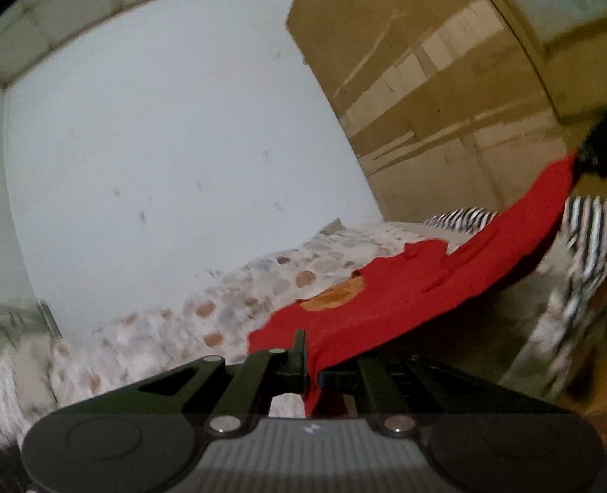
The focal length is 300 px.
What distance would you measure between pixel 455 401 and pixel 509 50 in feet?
3.541

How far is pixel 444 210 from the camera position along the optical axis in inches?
52.70

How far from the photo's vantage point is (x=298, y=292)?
0.783 metres

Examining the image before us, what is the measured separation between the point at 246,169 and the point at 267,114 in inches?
15.70

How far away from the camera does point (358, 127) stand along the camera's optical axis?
1.704 metres

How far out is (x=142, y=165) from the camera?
62.98 inches

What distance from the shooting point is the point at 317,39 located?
1.569 metres

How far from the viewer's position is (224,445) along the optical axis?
0.049 metres

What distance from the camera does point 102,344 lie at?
0.736m

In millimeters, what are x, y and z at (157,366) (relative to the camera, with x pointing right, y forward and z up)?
(-340, 584, -269)

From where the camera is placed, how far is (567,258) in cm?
34.1

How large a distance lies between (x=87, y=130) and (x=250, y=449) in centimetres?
221.3

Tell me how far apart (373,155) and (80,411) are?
1.827 meters

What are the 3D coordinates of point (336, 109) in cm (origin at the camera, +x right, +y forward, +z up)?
(21.4, 182.6, 91.6)

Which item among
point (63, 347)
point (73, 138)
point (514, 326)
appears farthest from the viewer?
point (73, 138)

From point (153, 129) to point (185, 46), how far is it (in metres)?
0.696

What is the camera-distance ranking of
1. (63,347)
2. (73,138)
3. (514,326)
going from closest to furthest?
(514,326), (63,347), (73,138)

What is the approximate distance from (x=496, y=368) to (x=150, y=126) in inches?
79.48

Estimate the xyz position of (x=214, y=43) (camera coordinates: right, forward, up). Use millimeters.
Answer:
(-643, 1688, 1453)

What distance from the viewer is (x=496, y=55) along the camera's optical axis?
0.680 m

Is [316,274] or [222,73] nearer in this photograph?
[316,274]

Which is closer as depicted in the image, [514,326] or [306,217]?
[514,326]

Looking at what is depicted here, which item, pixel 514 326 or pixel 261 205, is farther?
pixel 261 205
